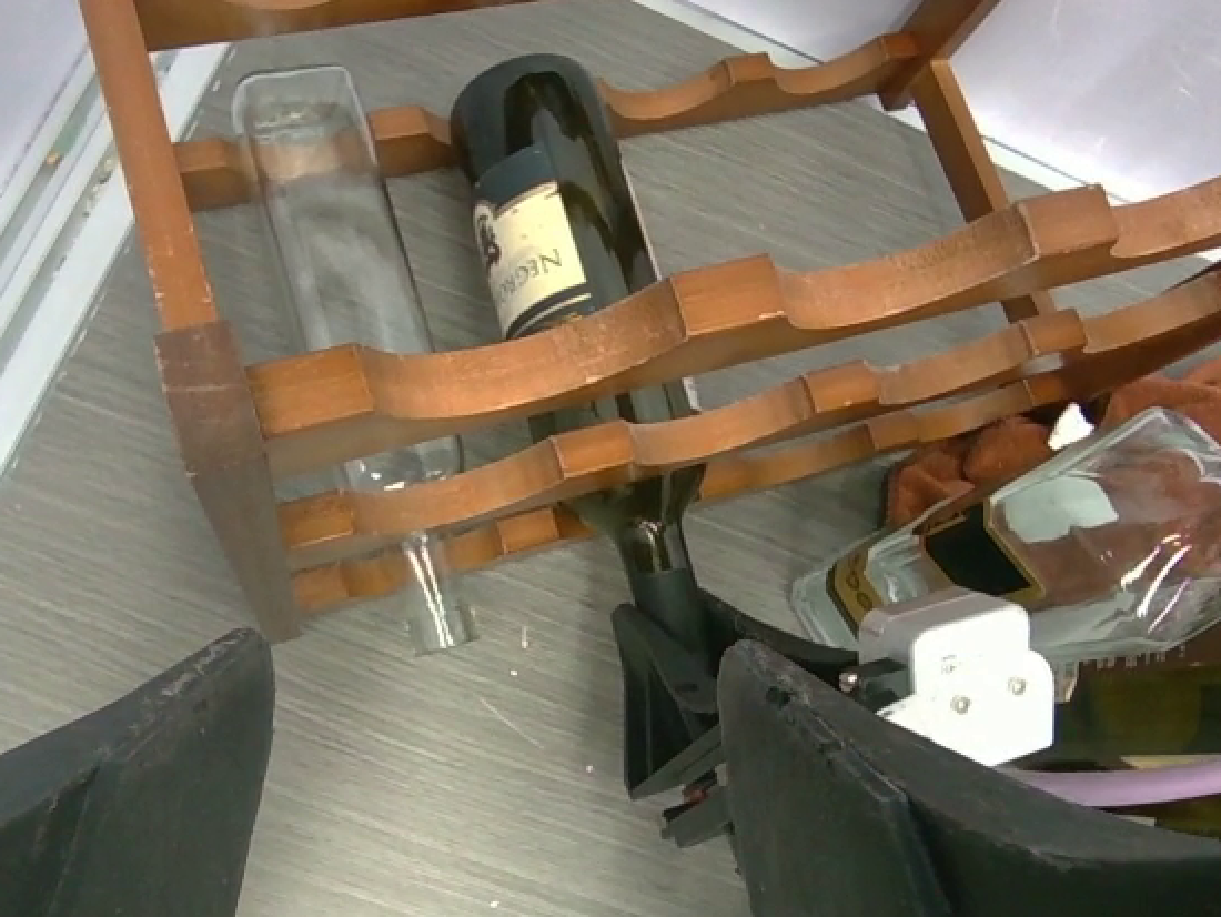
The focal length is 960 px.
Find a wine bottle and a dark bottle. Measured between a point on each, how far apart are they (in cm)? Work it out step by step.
Wine bottle: pixel (1119, 542), depth ~ 29.3 cm
Dark bottle: pixel (564, 249), depth ~ 40.5 cm
Difference across the image ~ 20.6 cm
Depth difference = 40.5 - 29.3 = 11.2 cm
Distance = sqrt(difference across the image**2 + depth difference**2) = sqrt(20.6**2 + 11.2**2) = 23.4 cm
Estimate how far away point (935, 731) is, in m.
0.26
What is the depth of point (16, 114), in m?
0.48
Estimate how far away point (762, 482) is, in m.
0.48
